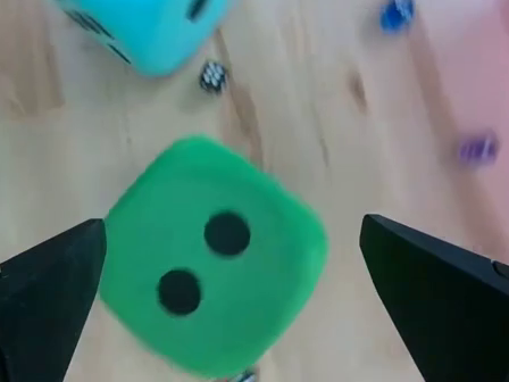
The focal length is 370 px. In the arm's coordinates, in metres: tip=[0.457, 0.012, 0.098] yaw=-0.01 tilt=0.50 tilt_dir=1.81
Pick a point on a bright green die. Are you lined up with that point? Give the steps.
Bright green die: pixel (217, 247)
Where the gripper would land: (246, 236)
Gap right in the image ≈ -0.010 m
Gap up in the image ≈ -0.004 m
Image right, in the arm's axes = (cos(yaw), sin(yaw)) = (cos(-0.01), sin(-0.01)) = (1.000, -0.010)
Image up, in the arm's axes = (-sin(yaw), cos(yaw)) = (0.010, 1.000)
Move = gap right × image right + gap up × image up = -0.010 × (1.000, -0.010) + (-0.004) × (0.010, 1.000) = (-0.010, -0.004) m
New position = tip + move = (0.457, 0.012) + (-0.010, -0.004) = (0.447, 0.008) m
Length of the move = √((-0.010)² + (-0.004)²) = 0.011 m
Lined up (within 0.02 m)? 0.011 < 0.02, so yes
